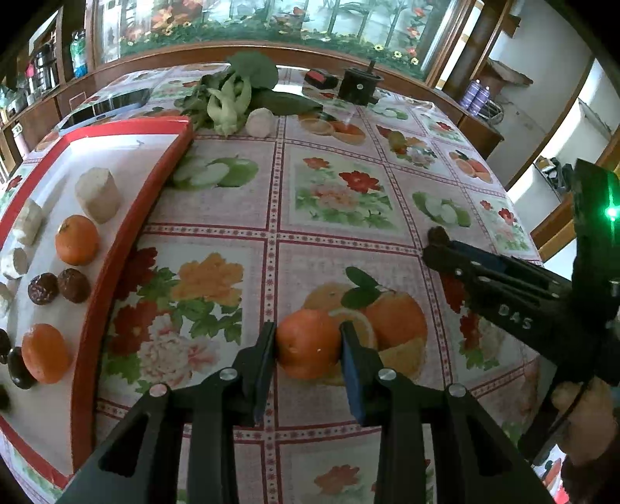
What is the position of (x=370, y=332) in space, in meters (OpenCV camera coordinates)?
(0.040, 0.041, 0.141)

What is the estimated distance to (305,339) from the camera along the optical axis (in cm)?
10.3

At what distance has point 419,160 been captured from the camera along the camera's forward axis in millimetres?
272

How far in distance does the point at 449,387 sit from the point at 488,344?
14.2 centimetres

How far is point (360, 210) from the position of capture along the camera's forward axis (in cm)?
19.2

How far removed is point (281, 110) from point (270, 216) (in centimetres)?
18.1

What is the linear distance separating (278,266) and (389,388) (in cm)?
10.1

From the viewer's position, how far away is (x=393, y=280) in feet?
0.539

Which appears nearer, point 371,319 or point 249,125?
point 371,319

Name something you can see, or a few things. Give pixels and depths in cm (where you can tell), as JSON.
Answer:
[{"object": "white bulb", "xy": [260, 122], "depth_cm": 20.1}, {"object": "phone", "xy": [109, 107]}, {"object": "red tray", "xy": [155, 186], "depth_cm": 13.7}]

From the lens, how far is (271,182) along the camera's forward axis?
18.6 cm

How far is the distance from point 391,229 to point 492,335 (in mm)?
137

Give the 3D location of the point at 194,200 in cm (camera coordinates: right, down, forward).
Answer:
(-8.4, -5.0, 16.0)

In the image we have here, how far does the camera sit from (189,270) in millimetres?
135

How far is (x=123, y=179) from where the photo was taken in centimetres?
15.6

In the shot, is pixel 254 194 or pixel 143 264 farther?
pixel 254 194

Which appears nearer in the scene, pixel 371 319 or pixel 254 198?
pixel 371 319

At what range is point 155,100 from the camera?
0.795 feet
